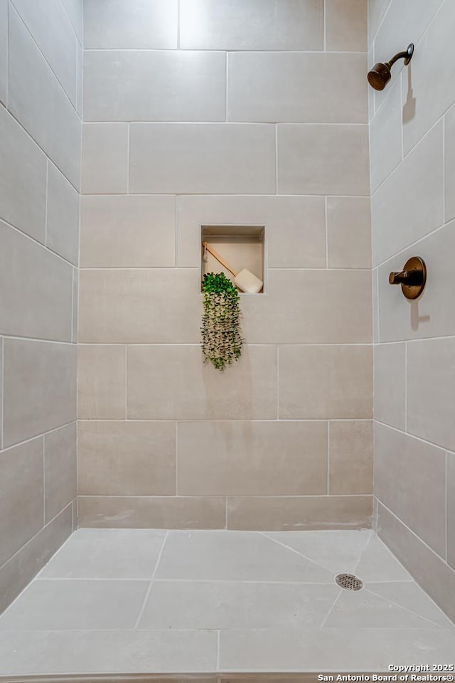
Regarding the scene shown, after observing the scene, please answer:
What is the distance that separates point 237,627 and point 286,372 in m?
0.82

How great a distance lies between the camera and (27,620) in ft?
3.21

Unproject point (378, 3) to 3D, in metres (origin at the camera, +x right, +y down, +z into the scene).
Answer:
(0.57, -1.26, 1.46)

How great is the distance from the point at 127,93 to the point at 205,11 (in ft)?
1.44

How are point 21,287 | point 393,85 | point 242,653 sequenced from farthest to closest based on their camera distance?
point 393,85
point 21,287
point 242,653

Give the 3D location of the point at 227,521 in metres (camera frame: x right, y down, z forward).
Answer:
(0.00, 0.69, 1.48)

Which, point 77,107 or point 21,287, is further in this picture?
point 77,107

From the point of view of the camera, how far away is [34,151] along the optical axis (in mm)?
1180

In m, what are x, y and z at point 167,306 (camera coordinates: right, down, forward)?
(-0.23, -0.13, 1.51)

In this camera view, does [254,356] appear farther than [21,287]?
Yes

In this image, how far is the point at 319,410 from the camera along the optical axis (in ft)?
4.93

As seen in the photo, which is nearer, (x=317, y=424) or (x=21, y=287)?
(x=21, y=287)

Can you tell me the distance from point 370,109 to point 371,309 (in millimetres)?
782

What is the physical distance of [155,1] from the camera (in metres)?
1.51

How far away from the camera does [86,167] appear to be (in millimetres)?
1527

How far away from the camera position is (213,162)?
1.52m

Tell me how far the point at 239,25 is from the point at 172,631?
2031mm

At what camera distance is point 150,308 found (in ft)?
4.94

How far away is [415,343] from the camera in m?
1.18

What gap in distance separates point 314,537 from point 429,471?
1.80ft

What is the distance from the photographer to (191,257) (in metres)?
1.51

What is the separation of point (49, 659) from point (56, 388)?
0.74 metres

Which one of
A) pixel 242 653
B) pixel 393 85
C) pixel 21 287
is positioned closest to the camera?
pixel 242 653
